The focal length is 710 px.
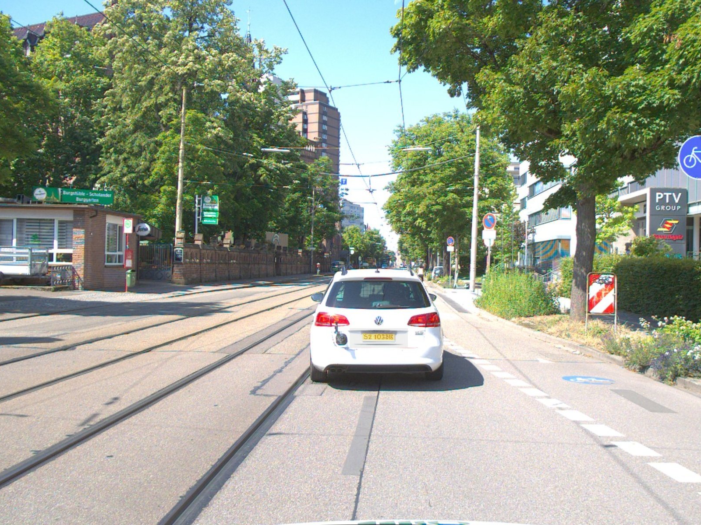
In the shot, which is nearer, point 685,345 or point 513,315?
point 685,345

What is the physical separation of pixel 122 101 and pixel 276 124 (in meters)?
15.7

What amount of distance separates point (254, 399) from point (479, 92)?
10.1 metres

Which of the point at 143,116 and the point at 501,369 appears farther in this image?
the point at 143,116

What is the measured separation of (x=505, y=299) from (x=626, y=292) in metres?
4.76

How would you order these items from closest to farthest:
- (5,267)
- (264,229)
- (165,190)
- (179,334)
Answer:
1. (179,334)
2. (5,267)
3. (165,190)
4. (264,229)

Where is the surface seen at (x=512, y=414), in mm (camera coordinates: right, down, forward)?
(1667, 1496, 7236)

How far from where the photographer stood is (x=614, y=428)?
672cm

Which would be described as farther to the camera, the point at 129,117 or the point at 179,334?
the point at 129,117

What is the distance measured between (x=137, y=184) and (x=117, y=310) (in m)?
32.3

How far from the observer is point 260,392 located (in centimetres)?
844

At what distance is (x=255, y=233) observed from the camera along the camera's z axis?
74806 millimetres

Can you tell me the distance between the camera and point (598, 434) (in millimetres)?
6452

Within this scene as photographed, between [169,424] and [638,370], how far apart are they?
24.5ft

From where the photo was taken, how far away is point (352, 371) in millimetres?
8016

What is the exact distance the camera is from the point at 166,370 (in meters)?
10.0

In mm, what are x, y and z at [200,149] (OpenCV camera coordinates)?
(-9341, -6734, 44381)

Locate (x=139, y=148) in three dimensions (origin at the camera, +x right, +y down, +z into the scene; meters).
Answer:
(-15.15, -7.76, 51.29)

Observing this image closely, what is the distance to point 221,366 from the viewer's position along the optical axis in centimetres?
1063

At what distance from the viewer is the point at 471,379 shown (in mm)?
9652

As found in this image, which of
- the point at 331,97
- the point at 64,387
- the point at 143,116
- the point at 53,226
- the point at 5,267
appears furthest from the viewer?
the point at 143,116

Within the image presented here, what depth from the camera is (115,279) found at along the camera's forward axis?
111 ft

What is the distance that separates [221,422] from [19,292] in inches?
942
